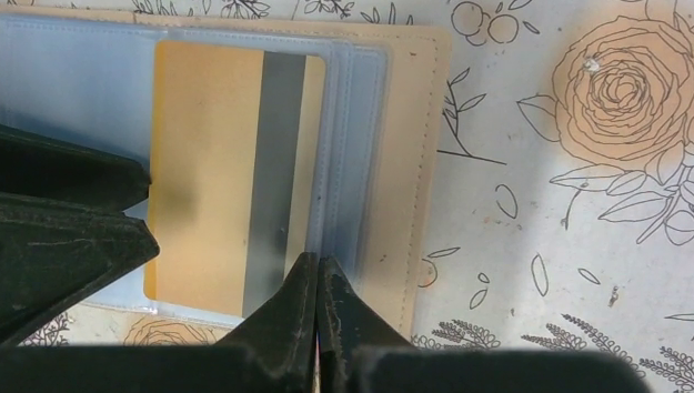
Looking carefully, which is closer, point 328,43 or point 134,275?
point 328,43

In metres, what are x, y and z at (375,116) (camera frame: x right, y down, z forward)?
(0.008, -0.024, 0.146)

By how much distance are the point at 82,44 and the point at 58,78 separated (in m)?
0.01

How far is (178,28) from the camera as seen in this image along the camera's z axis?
5.95 inches

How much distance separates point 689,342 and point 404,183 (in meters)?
0.10

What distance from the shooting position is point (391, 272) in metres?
0.15

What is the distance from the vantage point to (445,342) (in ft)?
0.51

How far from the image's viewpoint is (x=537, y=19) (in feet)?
0.46

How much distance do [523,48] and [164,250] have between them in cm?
12.6

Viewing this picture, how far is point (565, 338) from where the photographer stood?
14.9cm

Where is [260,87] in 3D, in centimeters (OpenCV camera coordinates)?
(-2.6, -3.3, 14.4)

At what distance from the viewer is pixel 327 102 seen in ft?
0.47

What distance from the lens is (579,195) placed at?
5.64 inches

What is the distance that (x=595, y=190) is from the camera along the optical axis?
0.467 ft

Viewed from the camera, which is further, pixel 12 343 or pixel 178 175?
pixel 178 175

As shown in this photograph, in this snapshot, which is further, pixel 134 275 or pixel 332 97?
pixel 134 275

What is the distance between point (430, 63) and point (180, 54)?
75 mm
